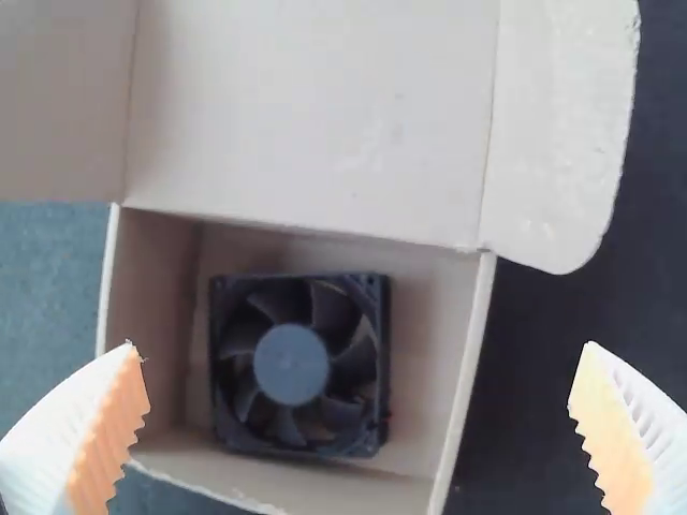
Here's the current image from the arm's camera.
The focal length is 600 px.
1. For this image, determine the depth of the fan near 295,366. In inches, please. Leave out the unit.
11.9
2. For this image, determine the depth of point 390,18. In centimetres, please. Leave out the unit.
21.2
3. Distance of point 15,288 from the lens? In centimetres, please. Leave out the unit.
38.9
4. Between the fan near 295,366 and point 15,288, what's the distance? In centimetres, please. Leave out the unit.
25.0
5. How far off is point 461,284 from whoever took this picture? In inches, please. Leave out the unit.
12.4
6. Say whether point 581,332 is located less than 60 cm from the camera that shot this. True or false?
true
